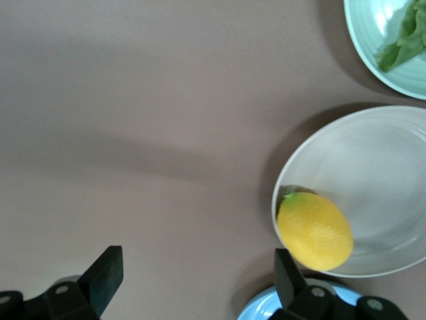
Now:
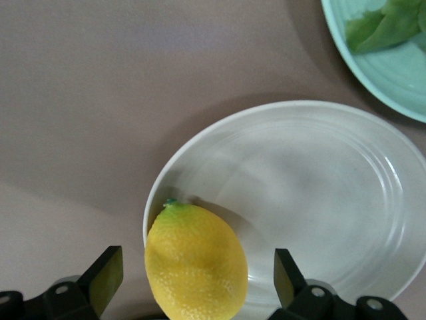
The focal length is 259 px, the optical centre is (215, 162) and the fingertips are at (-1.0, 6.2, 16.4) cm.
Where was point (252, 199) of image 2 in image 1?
[337, 179]
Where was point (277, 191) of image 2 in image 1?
[354, 170]
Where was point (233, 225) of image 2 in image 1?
[328, 200]
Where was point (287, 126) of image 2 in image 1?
[351, 126]
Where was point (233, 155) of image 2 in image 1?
[318, 153]
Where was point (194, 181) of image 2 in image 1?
[295, 176]
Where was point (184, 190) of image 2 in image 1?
[291, 184]
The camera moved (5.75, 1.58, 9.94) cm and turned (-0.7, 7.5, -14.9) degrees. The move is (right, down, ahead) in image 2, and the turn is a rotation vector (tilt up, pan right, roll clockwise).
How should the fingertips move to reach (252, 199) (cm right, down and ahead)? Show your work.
Same point in image 1: (337, 179)
Lens distortion: small
Corrected for the turn = (337, 179) rotated by (0.7, -7.5, 14.9) degrees = (291, 200)
Parallax in x = 291 - 252 = 39 px
Pixels from centre = 291 - 215 = 76 px
Depth = (focal length * move right - pixels from centre * move ahead) / parallax = (259 * 5.75 - 76 * 9.94) / 39 = (1489.25 - 755.44) / 39 = 733.81 / 39 = 18.8 cm
Right of the camera = (x - centre x) * depth / focal length = (252 - 215) * 18.8 / 259 = 2.7 cm
Down from the camera = (y - centre y) * depth / focal length = (199 - 162) * 18.8 / 259 = 2.7 cm
From the fingertips = (right, down, depth) - fingertips = (2.7, 2.7, 18.8) - (-1.0, 6.2, 16.4) = (3.7, -3.5, 2.4) cm
Is that point where the fingertips would close? no
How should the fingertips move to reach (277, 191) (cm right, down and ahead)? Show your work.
Same point in image 1: (354, 170)
Lens distortion: small
Corrected for the turn = (354, 170) rotated by (0.7, -7.5, 14.9) degrees = (307, 196)
Parallax in x = 307 - 277 = 30 px
Pixels from centre = 307 - 215 = 92 px
Depth = (focal length * move right - pixels from centre * move ahead) / parallax = (259 * 5.75 - 92 * 9.94) / 30 = (1489.25 - 914.48) / 30 = 574.77 / 30 = 19.2 cm
Right of the camera = (x - centre x) * depth / focal length = (277 - 215) * 19.2 / 259 = 4.6 cm
Down from the camera = (y - centre y) * depth / focal length = (191 - 162) * 19.2 / 259 = 2.1 cm
From the fingertips = (right, down, depth) - fingertips = (4.6, 2.1, 19.2) - (-1.0, 6.2, 16.4) = (5.6, -4.1, 2.8) cm
Is that point where the fingertips would close? no
